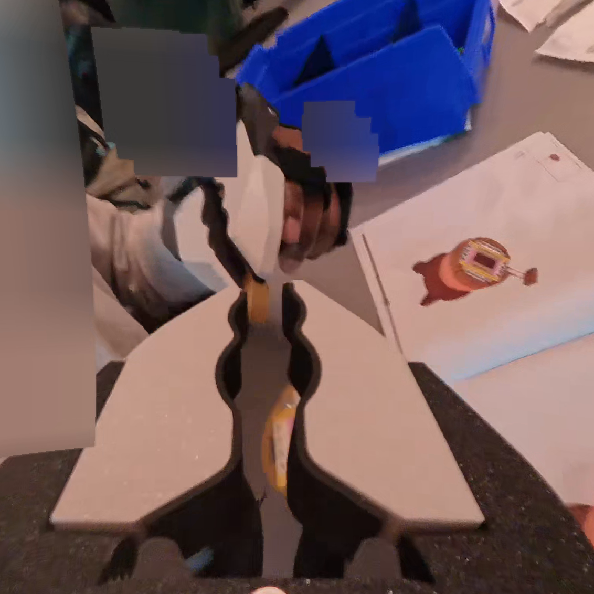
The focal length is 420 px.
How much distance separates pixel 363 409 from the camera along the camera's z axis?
0.08 meters

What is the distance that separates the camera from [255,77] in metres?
0.59

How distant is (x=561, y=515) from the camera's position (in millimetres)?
65

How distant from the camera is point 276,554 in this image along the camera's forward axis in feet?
0.86

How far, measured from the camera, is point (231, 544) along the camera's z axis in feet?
0.90

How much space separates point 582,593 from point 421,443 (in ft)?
0.09

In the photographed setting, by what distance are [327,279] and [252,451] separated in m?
0.17

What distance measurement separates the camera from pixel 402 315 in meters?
0.33

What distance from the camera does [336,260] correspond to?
0.41 meters

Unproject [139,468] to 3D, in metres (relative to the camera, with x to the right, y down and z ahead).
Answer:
(-0.027, 0.029, 0.067)

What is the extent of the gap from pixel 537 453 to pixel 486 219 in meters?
0.19

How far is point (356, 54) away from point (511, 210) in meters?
0.35

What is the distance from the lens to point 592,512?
20.5 centimetres

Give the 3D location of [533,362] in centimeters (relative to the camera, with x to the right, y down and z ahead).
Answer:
(14.2, 4.1, 26.2)

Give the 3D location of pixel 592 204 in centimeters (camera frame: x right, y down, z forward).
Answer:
(20.3, -6.2, 31.1)

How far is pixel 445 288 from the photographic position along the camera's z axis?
325mm
